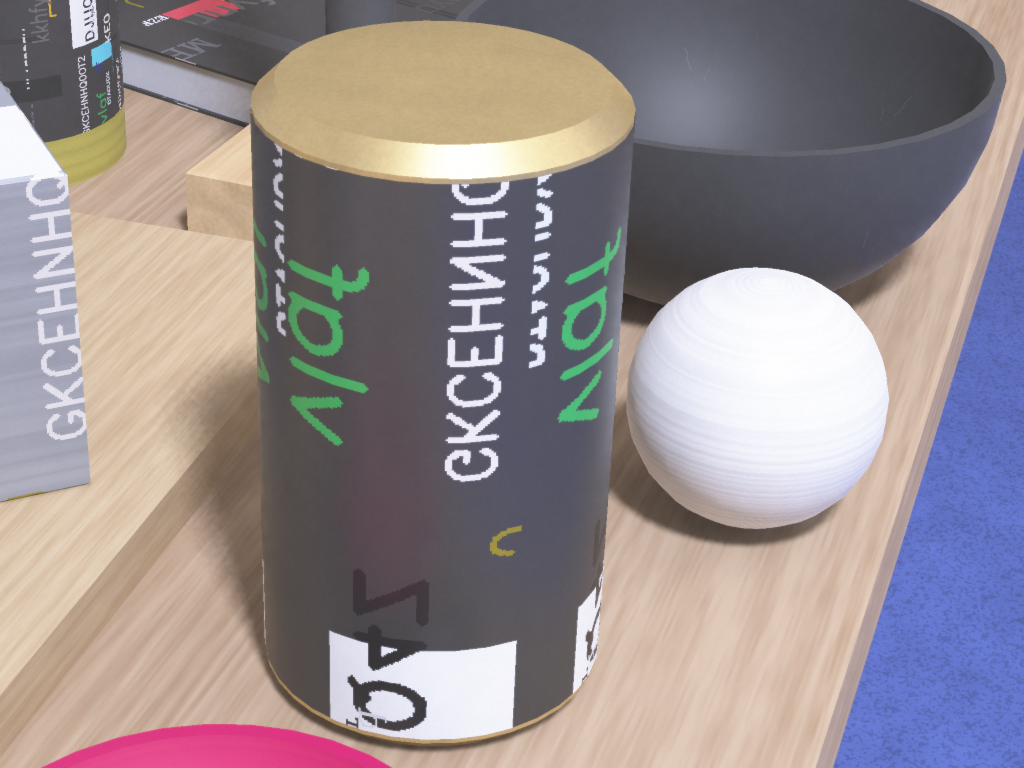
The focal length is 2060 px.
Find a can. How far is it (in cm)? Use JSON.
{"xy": [437, 371], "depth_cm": 34.2}
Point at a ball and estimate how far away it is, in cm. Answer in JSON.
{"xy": [757, 398], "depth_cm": 42.1}
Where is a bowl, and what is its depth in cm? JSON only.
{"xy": [781, 105], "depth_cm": 60.8}
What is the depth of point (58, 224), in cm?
40.6
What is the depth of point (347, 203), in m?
0.331
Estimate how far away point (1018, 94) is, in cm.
69.3
